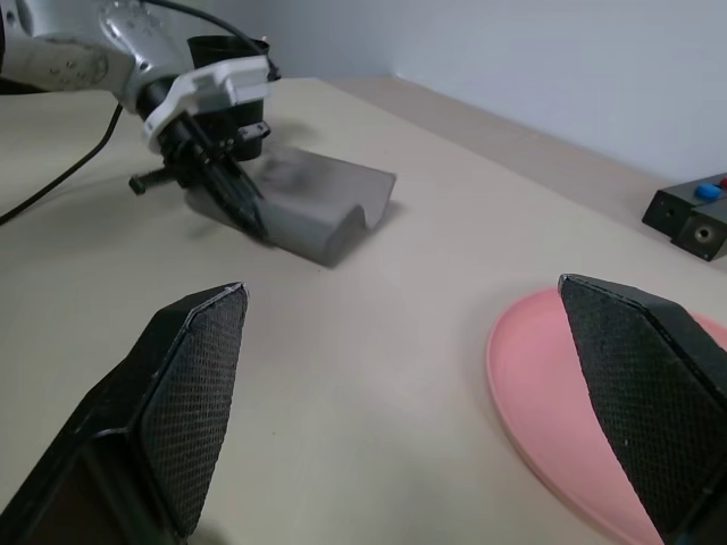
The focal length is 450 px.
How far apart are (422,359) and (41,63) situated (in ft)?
1.06

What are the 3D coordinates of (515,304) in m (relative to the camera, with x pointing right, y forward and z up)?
(0.105, 0.300, -0.021)

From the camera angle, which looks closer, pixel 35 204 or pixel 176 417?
pixel 176 417

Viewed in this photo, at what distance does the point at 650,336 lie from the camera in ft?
0.23

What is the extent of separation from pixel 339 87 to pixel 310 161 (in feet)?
1.46

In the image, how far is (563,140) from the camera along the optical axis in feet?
2.22

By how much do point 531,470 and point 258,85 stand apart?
0.993 feet

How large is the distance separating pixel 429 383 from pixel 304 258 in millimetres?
148

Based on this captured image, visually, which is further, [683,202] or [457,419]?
[683,202]

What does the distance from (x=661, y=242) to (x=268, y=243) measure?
377mm

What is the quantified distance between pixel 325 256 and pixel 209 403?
27.4cm

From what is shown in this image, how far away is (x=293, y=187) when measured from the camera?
0.40 m

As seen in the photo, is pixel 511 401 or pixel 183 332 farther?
pixel 511 401

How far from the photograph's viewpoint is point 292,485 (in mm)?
212

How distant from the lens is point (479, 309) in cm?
32.8

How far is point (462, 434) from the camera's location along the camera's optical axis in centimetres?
24.2

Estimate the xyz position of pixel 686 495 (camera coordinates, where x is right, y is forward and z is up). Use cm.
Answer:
(4.6, 6.2, -3.1)

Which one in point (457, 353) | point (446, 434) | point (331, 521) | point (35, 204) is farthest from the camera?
point (35, 204)

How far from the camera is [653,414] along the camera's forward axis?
69 mm

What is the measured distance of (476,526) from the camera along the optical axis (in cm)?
20.3

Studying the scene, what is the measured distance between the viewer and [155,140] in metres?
0.35

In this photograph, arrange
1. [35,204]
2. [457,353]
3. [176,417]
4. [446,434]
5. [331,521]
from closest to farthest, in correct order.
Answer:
[176,417] < [331,521] < [446,434] < [457,353] < [35,204]

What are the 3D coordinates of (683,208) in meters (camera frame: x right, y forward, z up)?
(0.324, 0.443, 0.065)
